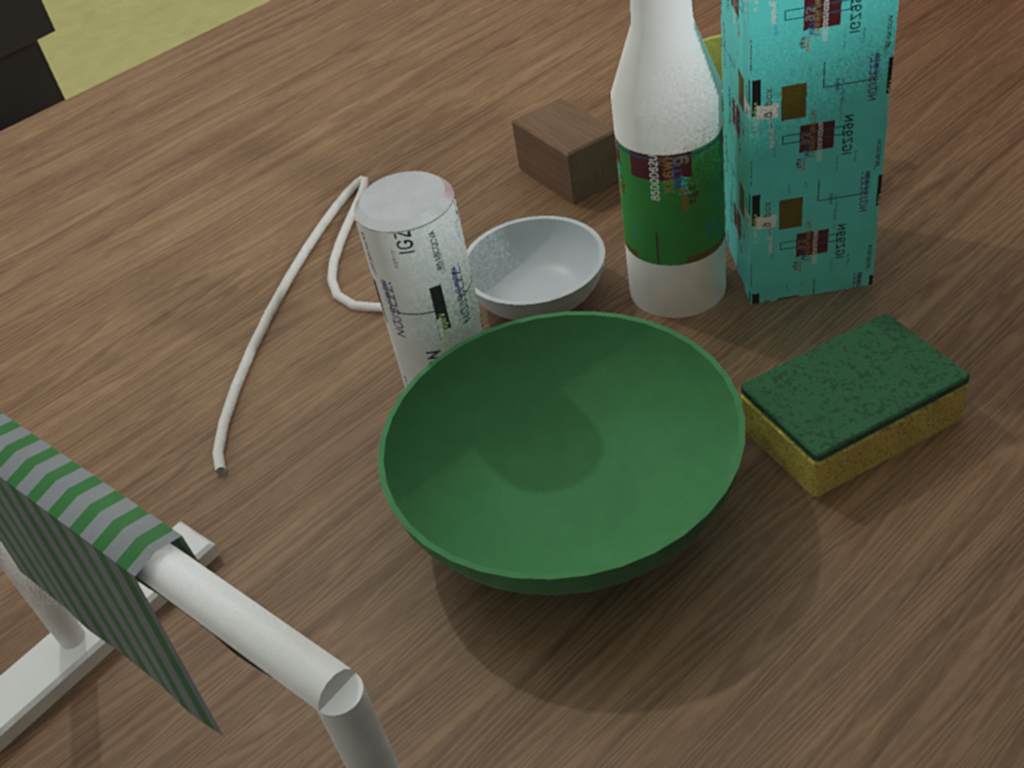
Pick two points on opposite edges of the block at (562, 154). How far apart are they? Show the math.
True size ≈ 5.8 cm
Edges: (544, 183), (589, 114)
Apparent size = √((589 − 544)² + (183 − 114)²) = 82 px
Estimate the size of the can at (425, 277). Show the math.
True size ≈ 9.8 cm
Edges: (395, 174), (447, 349)
Apparent size = √((447 − 395)² + (349 − 174)²) = 183 px
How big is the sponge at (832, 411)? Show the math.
True size ≈ 10.4 cm
Edges: (764, 449), (941, 353)
Apparent size = √((941 − 764)² + (449 − 353)²) = 201 px
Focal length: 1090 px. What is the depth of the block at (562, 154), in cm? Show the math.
Distance from the camera = focal length × true size ÷ apparent size = 1090 × 5.8 ÷ 82 = 77.1 cm
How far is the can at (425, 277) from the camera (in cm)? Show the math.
Distance from the camera = focal length × true size ÷ apparent size = 1090 × 9.8 ÷ 183 = 58.4 cm
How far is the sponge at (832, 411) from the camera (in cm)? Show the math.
Distance from the camera = focal length × true size ÷ apparent size = 1090 × 10.4 ÷ 201 = 56.4 cm
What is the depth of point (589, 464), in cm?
58.5
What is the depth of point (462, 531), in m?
0.56
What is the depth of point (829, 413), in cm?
54.6
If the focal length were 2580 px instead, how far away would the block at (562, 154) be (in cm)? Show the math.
Distance from the camera = focal length × true size ÷ apparent size = 2580 × 5.8 ÷ 82 = 182.5 cm
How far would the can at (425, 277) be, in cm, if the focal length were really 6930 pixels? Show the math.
Distance from the camera = focal length × true size ÷ apparent size = 6930 × 9.8 ÷ 183 = 371.1 cm
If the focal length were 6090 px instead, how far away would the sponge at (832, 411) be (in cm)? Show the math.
Distance from the camera = focal length × true size ÷ apparent size = 6090 × 10.4 ÷ 201 = 315.1 cm
